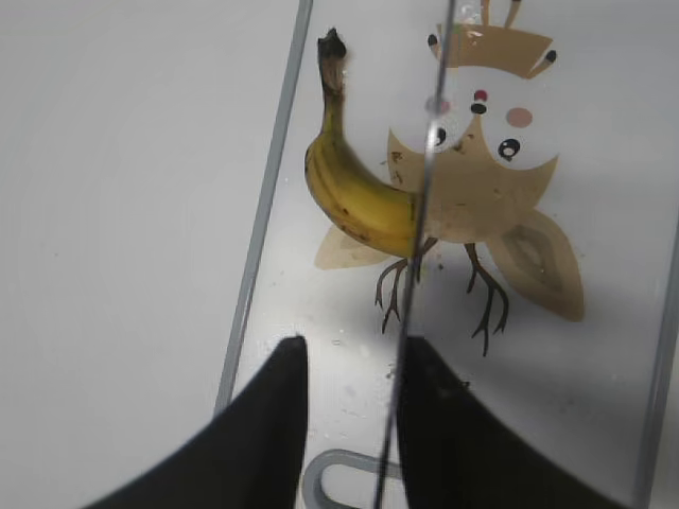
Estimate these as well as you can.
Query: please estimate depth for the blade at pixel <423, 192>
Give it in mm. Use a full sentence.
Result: From the look of it, the blade at pixel <423, 192> is 281 millimetres from the camera.
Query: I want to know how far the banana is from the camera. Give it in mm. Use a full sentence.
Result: In this image, the depth of the banana is roughly 257 millimetres.
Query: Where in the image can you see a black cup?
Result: This image doesn't seem to have a black cup in it.
